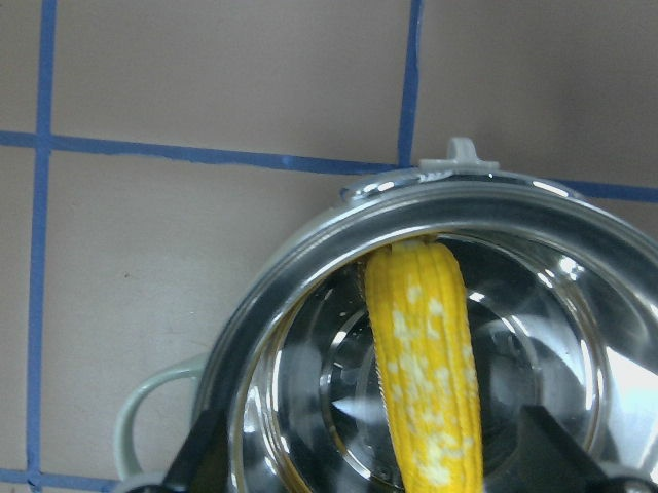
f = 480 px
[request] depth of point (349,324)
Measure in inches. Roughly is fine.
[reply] 11 in.
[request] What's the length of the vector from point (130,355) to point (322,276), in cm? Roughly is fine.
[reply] 20 cm.
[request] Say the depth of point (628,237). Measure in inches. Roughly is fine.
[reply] 8 in.
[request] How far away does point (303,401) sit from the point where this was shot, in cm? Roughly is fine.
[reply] 28 cm.
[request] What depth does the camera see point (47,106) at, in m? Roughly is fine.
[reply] 0.33 m.
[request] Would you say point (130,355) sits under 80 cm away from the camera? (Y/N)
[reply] Y.
